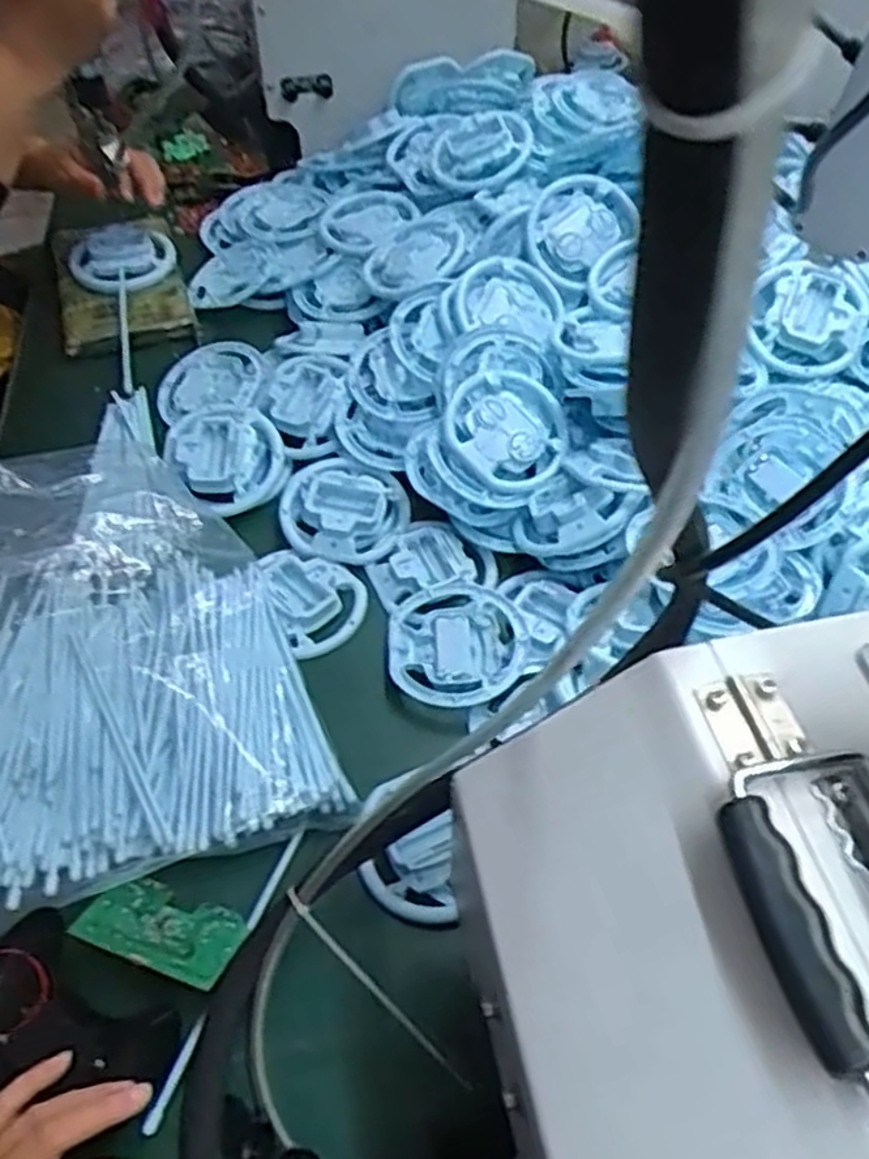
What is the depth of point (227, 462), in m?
0.75
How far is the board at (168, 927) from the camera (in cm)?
53.1
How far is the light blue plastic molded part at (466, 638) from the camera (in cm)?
66.3
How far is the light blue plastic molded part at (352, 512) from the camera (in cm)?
74.8
